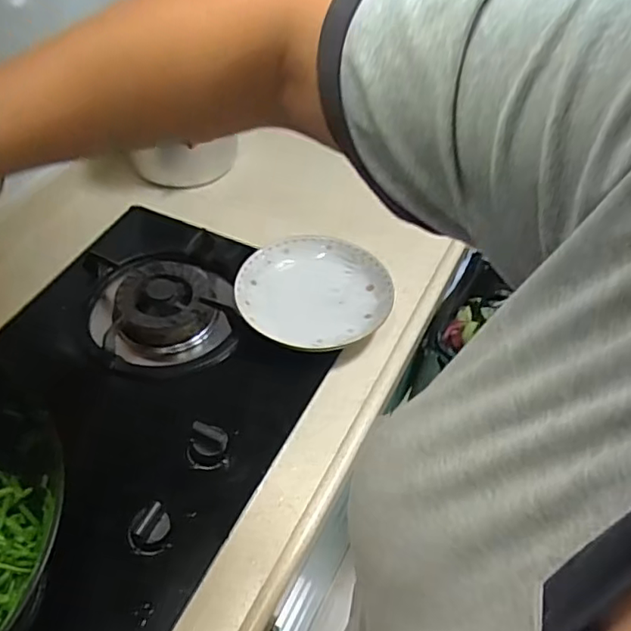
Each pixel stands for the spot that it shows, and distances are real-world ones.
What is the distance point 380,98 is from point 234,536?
45.2cm

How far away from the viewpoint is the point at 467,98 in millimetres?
257

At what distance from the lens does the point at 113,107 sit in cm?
33.4

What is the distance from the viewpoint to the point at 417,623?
0.826 ft

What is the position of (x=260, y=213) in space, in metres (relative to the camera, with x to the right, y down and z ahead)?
(-0.096, -0.159, 1.007)

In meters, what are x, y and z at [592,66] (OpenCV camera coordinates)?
(0.092, -0.080, 0.218)

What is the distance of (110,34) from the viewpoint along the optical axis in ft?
1.029

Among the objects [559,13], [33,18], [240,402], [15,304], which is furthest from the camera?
[33,18]

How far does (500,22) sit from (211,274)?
0.654 m

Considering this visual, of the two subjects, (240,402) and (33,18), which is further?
(33,18)

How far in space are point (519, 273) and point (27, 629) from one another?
0.505 metres

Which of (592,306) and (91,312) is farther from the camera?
(91,312)

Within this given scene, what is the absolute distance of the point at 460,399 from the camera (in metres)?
0.266

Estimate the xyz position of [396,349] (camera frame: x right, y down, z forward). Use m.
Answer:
(0.102, 0.050, 0.765)

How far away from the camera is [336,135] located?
31.8 cm

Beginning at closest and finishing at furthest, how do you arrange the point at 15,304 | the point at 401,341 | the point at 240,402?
1. the point at 240,402
2. the point at 401,341
3. the point at 15,304

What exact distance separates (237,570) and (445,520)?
374 mm

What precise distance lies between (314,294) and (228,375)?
0.171m

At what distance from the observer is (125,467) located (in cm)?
59.4

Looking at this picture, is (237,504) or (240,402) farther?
(240,402)

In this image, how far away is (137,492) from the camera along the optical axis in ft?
1.904

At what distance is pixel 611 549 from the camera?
182 millimetres

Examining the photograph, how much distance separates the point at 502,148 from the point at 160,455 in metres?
0.497
